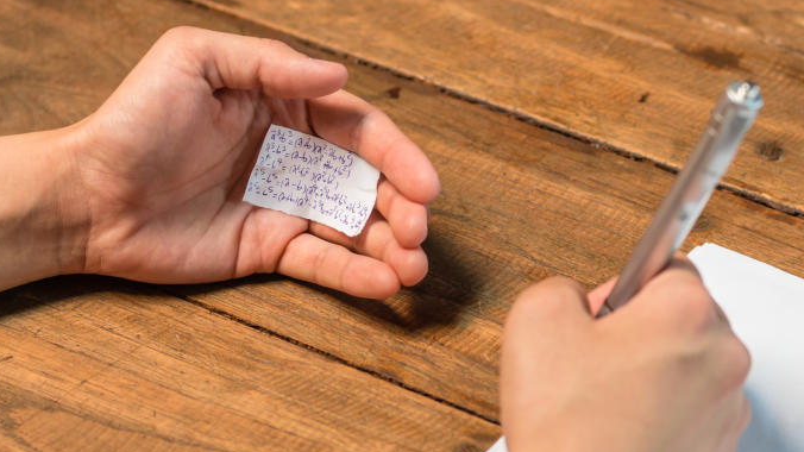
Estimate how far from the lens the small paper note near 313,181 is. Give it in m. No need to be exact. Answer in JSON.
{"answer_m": 0.59}
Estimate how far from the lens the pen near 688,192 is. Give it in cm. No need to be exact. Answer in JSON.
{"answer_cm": 46}
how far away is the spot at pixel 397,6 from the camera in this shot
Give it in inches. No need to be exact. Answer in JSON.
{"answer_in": 27}
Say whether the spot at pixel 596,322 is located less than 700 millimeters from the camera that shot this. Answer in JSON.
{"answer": true}
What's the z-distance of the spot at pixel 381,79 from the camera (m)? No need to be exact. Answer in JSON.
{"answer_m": 0.66}
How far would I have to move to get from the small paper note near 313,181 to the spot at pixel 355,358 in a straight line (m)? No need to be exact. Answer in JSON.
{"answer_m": 0.07}
